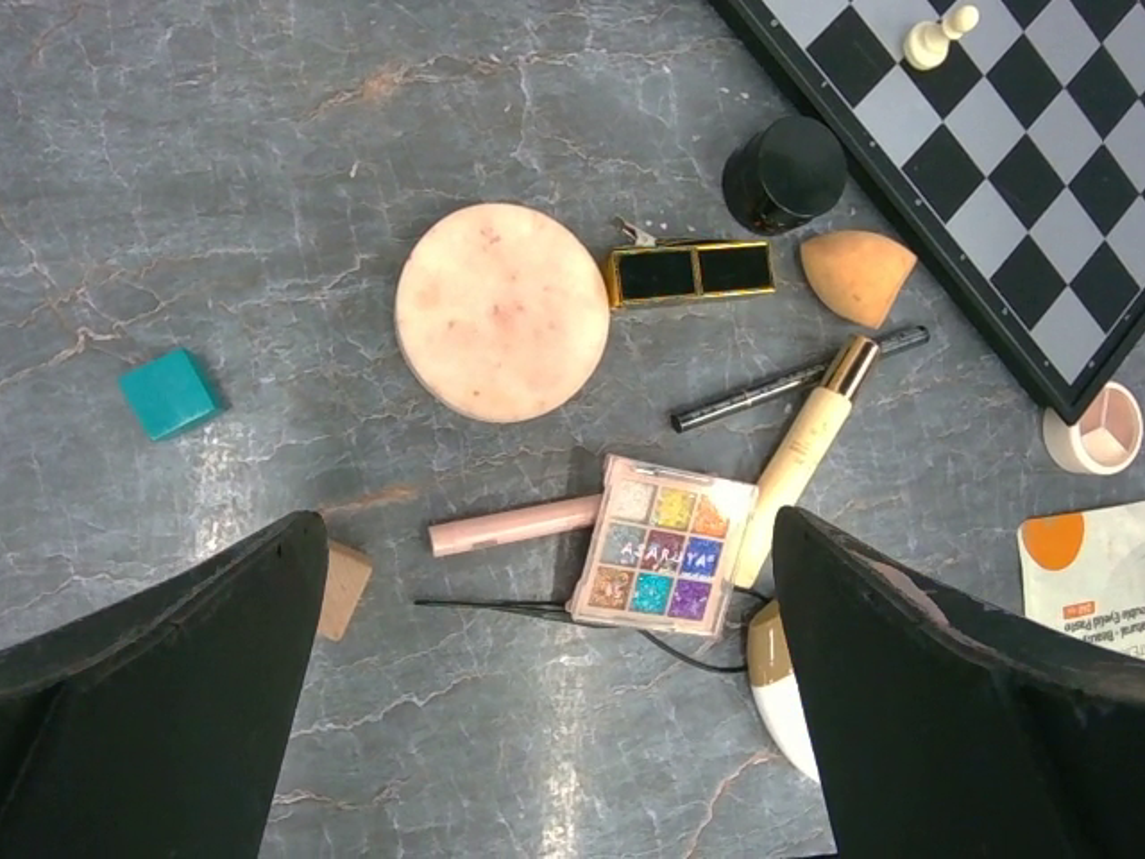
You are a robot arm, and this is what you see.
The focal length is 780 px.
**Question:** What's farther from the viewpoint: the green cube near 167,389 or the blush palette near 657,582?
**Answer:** The blush palette.

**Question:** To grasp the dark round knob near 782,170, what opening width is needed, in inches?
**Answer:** Approx. 2.1 in.

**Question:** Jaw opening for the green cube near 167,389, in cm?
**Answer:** Approx. 2.6 cm.

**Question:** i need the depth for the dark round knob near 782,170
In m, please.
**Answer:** Approx. 0.329 m.

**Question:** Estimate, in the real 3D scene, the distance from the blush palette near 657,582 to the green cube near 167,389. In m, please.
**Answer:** Approx. 0.205 m.

